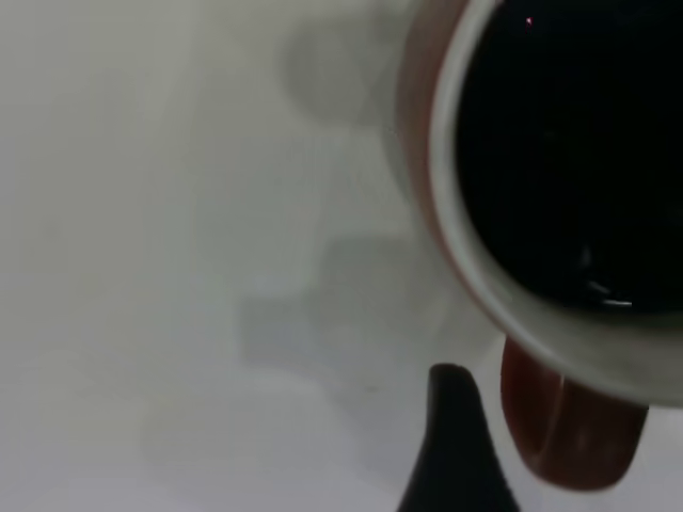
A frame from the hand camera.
### Find the real distance, not the image one, between the spot at pixel column 385, row 435 and the spot at pixel column 316, row 422. Use mm. Tell me briefly.
Roughly 25 mm in a straight line.

### What is the distance between the camera and the spot at pixel column 385, row 435 in mm? Answer in a sentence.
It's roughly 228 mm from the lens.

### 460 mm: is the spot at pixel column 305, row 283 farther than that from the camera? Answer yes or no.
no

### Depth reading at the spot at pixel column 211, row 412 in mm? Tell me briefly.
235 mm or so.

### Range to the spot at pixel column 366, row 341 in mm? Answer in a sentence.
It's roughly 219 mm from the lens.

